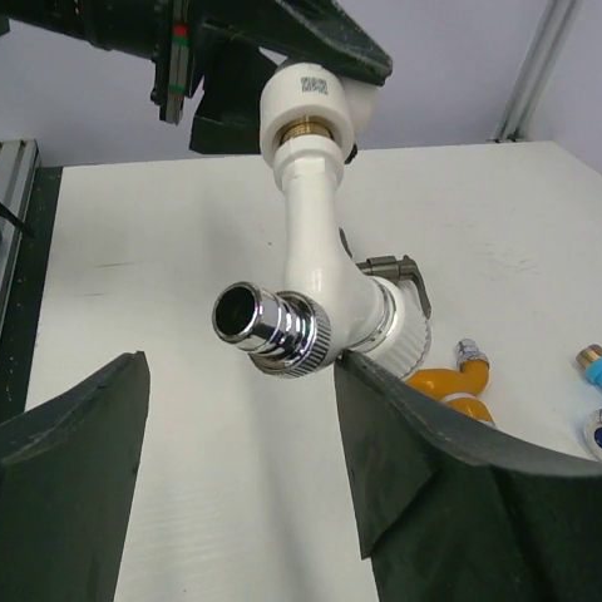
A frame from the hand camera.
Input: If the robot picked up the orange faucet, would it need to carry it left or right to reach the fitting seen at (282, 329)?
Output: left
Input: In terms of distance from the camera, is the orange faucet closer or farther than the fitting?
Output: farther
